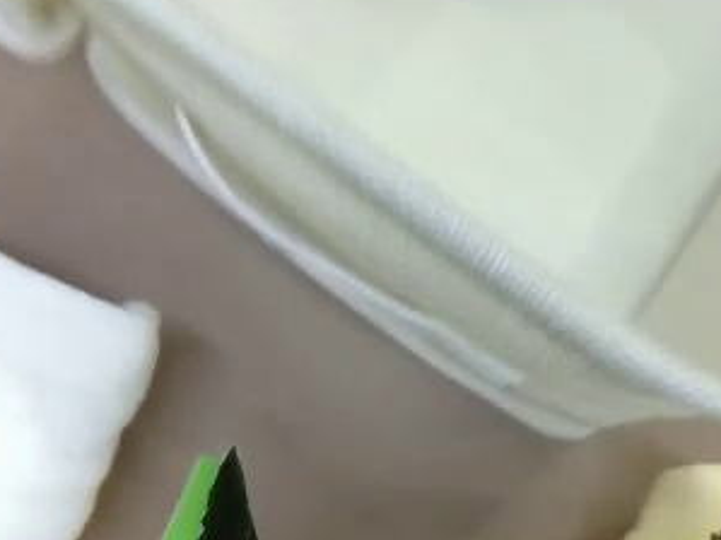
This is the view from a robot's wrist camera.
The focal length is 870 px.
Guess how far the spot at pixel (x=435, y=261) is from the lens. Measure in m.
0.159 m
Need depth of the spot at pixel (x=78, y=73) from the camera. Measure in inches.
11.4 in
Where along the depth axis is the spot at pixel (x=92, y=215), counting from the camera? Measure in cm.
28.4 cm
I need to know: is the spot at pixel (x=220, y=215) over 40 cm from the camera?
no
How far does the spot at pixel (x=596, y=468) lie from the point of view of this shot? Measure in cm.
27.8 cm
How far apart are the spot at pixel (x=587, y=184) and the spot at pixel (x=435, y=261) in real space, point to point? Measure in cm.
14.5 cm
